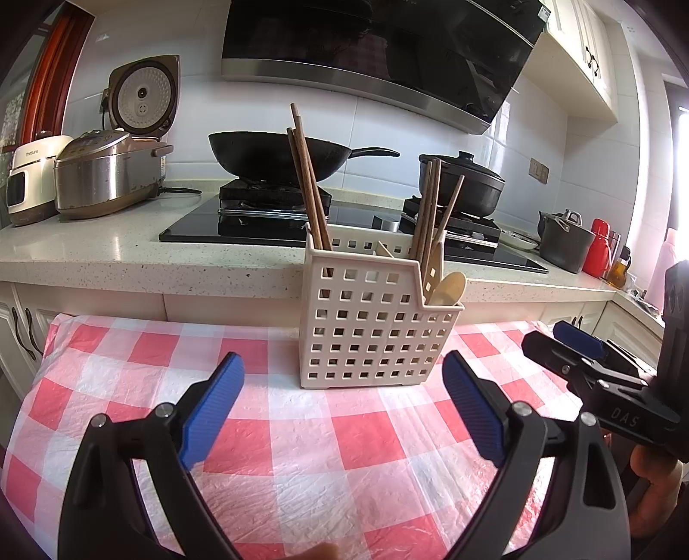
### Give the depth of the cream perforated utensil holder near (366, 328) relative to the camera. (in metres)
~0.225 m

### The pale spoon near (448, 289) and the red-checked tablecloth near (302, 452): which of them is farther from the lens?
the pale spoon

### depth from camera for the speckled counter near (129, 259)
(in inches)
~9.2 in

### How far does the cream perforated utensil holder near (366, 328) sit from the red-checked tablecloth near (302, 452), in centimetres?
~12.2 cm

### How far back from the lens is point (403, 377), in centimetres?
~26.6 cm

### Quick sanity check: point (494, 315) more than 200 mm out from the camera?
yes

